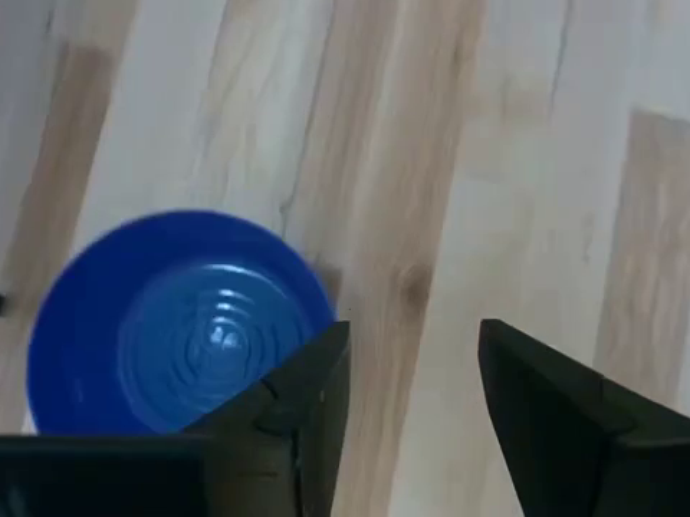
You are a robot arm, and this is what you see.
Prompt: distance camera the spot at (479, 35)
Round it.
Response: I'd estimate 24 cm.

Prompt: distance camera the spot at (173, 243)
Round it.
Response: I'd estimate 21 cm.

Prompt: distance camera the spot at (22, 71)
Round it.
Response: I'd estimate 25 cm.

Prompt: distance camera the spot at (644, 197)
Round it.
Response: I'd estimate 23 cm.

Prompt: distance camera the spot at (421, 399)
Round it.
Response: I'd estimate 23 cm.

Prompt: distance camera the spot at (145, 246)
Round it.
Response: I'd estimate 20 cm.

